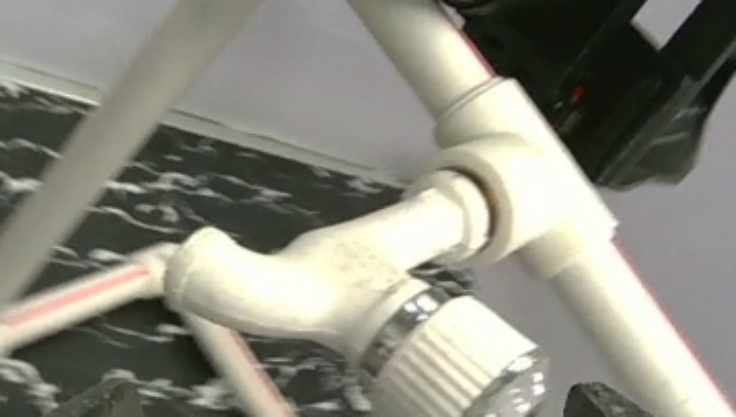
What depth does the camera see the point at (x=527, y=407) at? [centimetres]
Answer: 19.6
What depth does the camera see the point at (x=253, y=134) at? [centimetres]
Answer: 93.1
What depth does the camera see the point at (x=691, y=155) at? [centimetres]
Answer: 35.9
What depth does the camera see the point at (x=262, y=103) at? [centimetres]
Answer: 89.7
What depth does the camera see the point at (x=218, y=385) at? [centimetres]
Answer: 65.6
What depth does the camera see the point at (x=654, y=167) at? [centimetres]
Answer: 34.8
